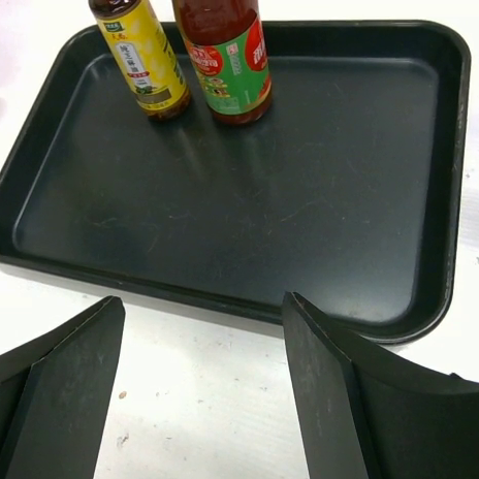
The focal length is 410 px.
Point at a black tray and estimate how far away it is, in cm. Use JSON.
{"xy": [327, 200], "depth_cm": 28.5}
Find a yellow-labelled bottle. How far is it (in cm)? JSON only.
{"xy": [129, 26], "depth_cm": 26.2}
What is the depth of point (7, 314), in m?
0.313
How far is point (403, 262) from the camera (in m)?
0.257
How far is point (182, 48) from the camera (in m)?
0.362
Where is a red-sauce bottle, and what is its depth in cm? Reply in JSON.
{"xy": [221, 30], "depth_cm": 24.4}
